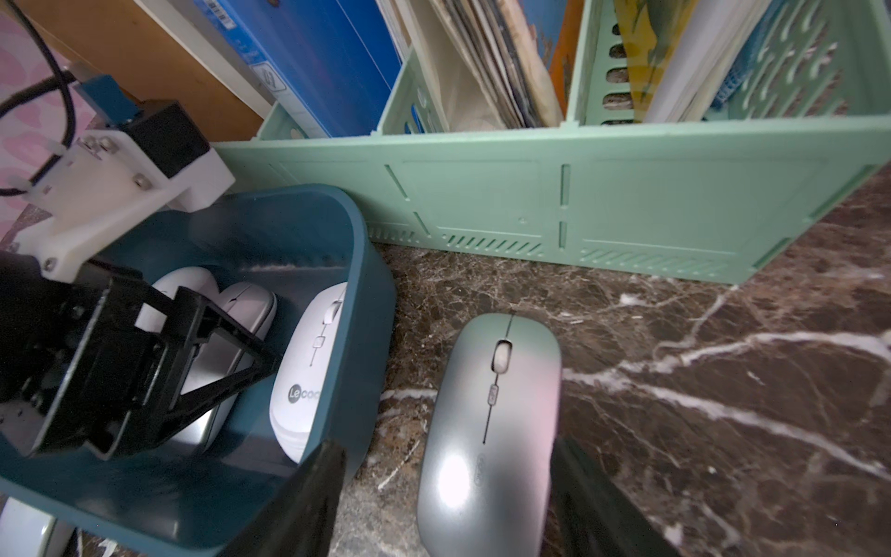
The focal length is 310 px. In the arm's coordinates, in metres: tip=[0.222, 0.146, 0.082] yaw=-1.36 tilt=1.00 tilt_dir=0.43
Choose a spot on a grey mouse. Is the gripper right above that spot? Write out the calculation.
Grey mouse: pixel (493, 426)
Where the gripper would land: (479, 459)
Offset right in the image ≈ 0.008 m
Offset up in the image ≈ 0.012 m
Image right, in the arm's axes = (cos(yaw), sin(yaw)) = (cos(-1.36), sin(-1.36)) = (0.209, -0.978)
Image up, in the arm's axes = (-sin(yaw), cos(yaw)) = (0.978, 0.209)
Move = offset right · image right + offset up · image up = 0.008 · (0.209, -0.978) + 0.012 · (0.978, 0.209) = (0.013, -0.005) m
Goal = tip + move = (0.222, 0.146) + (0.013, -0.005) = (0.235, 0.141) m
Distance to move = √(0.013² + (-0.005)²) = 0.014 m
Lined up (within 0.02 m)? 0.014 < 0.02, so yes
